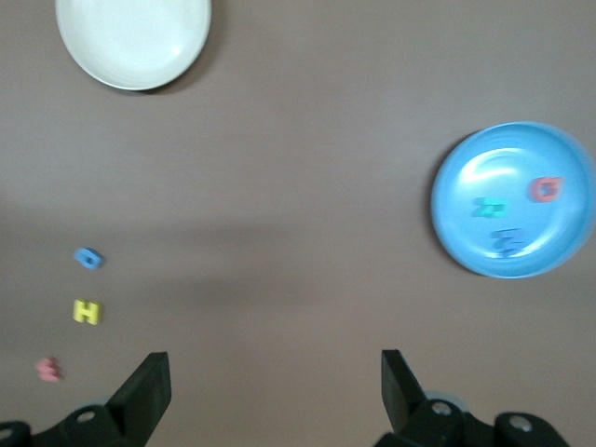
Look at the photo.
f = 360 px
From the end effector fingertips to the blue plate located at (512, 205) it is 43.0 centimetres.
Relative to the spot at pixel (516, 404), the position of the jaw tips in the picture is higher.
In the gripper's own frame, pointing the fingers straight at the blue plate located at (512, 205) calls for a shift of 29.3 centimetres to the right and 5.0 centimetres up.
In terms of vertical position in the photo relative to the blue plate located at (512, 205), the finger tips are further down.
